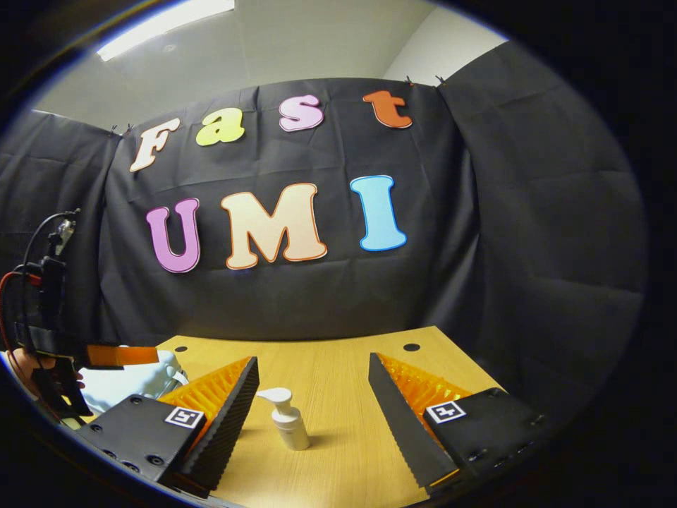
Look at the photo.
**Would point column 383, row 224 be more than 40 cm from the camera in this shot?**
yep

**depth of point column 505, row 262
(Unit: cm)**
72.5 cm

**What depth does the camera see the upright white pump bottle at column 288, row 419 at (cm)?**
24.6 cm

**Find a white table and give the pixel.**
I can't answer that: there isn't a white table in the photo.

